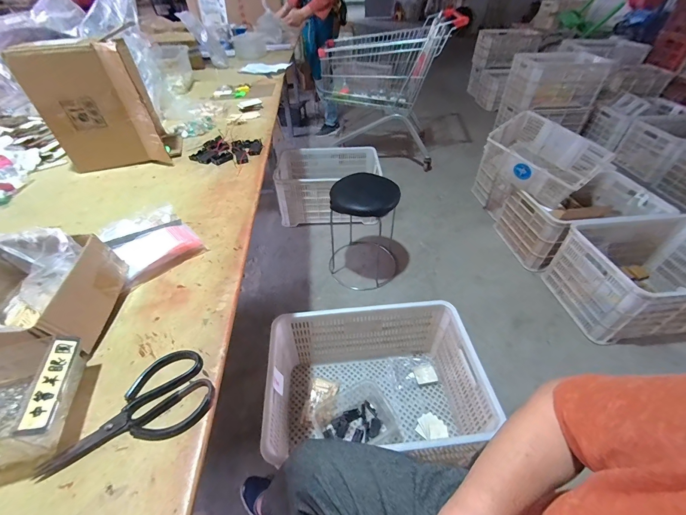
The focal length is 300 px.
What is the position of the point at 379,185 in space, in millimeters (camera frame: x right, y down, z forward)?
(163, -321, 1314)

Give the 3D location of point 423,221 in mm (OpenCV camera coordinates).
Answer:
(502, -224, 1856)

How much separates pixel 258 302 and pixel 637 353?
5.211 feet

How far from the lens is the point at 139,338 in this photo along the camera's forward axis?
454 mm

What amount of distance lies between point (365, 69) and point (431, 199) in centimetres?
114.5

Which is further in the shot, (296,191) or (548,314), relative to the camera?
(296,191)

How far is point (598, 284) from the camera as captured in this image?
1235 millimetres

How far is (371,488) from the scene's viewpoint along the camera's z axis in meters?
0.48

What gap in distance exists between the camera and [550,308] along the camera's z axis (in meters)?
1.39

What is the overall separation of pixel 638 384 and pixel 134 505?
50.1cm

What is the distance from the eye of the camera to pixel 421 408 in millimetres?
1063

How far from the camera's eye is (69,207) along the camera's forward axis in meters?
0.72

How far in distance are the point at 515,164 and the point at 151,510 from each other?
5.636 feet

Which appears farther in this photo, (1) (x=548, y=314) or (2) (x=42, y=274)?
(1) (x=548, y=314)

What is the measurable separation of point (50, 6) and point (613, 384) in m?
2.23

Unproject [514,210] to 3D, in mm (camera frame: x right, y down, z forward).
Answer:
(956, -260, 1654)

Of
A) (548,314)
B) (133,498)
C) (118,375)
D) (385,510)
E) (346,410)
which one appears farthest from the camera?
(548,314)

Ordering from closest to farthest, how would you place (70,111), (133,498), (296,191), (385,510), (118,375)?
(133,498) → (118,375) → (385,510) → (70,111) → (296,191)

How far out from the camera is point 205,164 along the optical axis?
2.865 feet

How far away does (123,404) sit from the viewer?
0.38 metres

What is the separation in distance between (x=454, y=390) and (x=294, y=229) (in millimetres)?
1216

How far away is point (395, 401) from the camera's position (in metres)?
1.08

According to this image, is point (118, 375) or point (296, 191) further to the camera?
point (296, 191)
